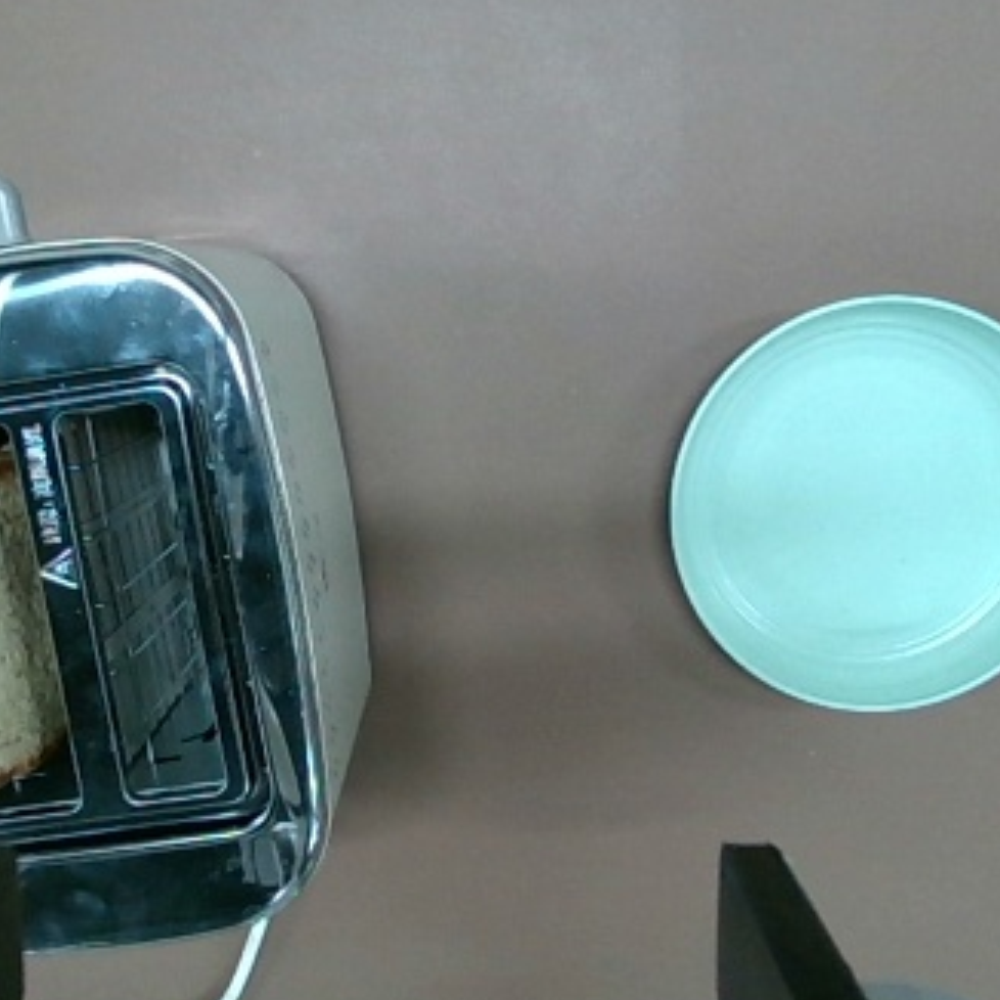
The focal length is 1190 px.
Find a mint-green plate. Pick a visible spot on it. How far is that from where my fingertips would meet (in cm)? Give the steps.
Where the fingertips would meet: at (374, 870), depth ≈ 16.4 cm
Mint-green plate: at (884, 501), depth ≈ 57.0 cm
Ahead = object depth - fingertip depth = 57.0 - 16.4 = 40.6 cm
Right of the fingertips ≈ 22.0 cm
Down from the fingertips ≈ -2.4 cm
Distance = √(ahead² + right² + down²) = √(40.6² + 22.0² + (-2.4)²) = 46.2 cm
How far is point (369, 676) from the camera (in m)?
0.577
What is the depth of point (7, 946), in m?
0.148
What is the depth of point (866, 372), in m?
0.561
